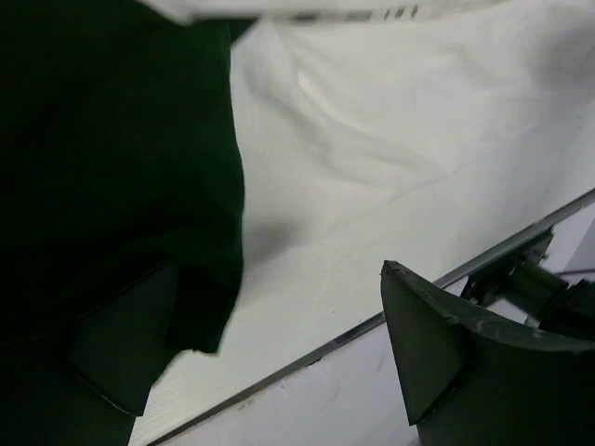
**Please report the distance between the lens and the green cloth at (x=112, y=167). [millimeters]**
about 128 mm

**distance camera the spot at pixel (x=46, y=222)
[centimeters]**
about 12.7 cm

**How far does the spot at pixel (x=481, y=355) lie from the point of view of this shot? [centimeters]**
about 6.9 cm

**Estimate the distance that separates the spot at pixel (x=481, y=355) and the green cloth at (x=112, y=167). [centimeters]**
about 12.4 cm

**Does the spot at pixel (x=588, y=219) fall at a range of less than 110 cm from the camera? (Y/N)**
Y

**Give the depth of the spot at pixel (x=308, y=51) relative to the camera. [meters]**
about 0.163 m

